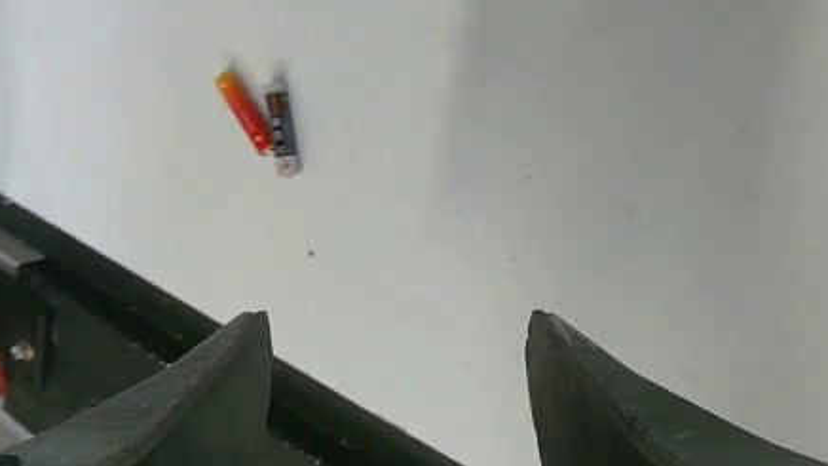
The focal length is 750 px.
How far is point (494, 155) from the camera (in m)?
0.296
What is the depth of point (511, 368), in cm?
31.2
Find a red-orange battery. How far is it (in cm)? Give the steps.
Pixel: (232, 88)
Endpoints: (223, 73), (270, 148)
Apparent span = √((270 − 223)² + (148 − 73)²) = 89 px
Physical span ≈ 4.3 cm
Distance from the camera = focal length × physical span / apparent span = 750 × 4.3 / 89 = 36.2 cm
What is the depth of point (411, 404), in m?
0.341
